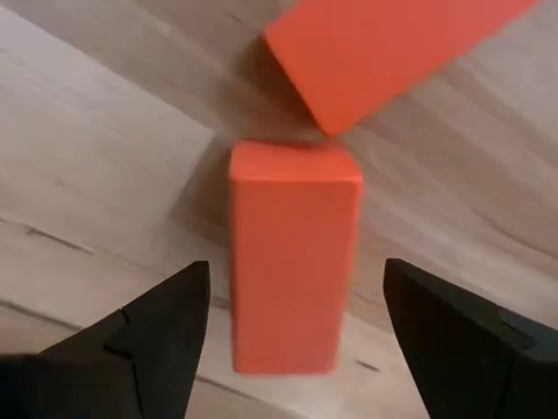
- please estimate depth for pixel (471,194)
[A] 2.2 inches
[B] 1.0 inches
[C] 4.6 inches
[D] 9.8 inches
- C
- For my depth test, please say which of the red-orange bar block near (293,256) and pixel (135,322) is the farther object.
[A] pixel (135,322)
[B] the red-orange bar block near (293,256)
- B
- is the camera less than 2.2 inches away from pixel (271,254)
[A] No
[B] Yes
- A
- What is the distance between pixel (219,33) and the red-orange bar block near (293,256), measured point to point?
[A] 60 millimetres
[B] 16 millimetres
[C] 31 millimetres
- A
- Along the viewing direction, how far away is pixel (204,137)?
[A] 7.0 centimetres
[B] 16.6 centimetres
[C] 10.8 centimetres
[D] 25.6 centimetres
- C
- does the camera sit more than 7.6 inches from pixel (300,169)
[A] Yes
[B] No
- B
